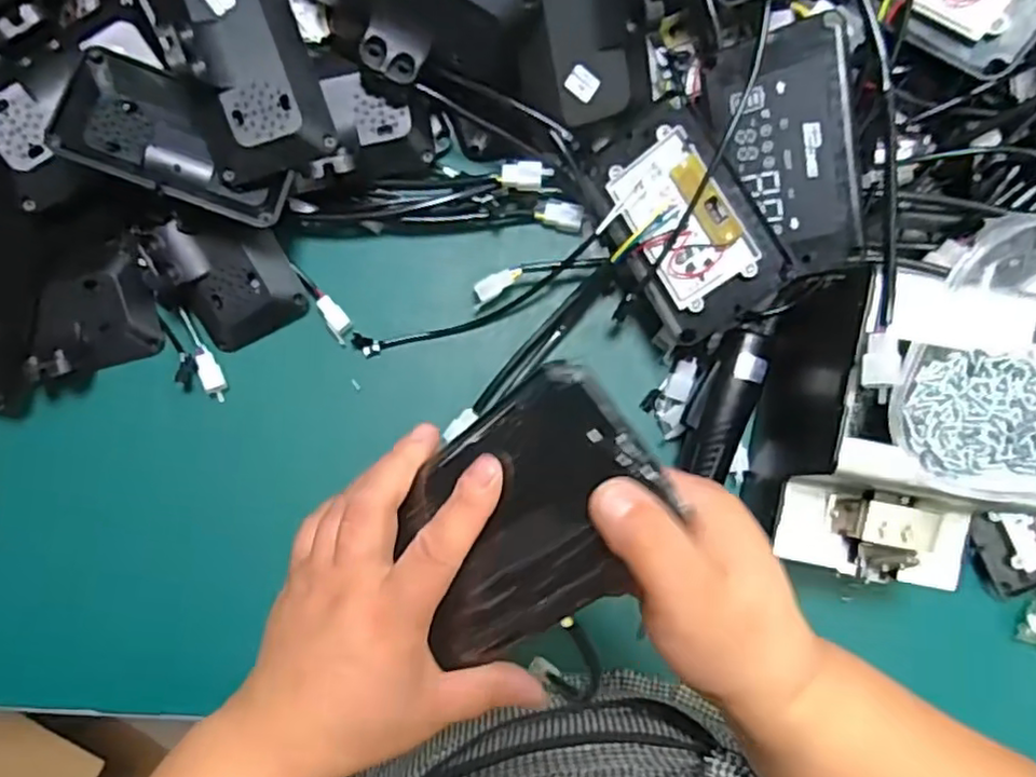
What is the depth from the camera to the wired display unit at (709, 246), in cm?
49.0
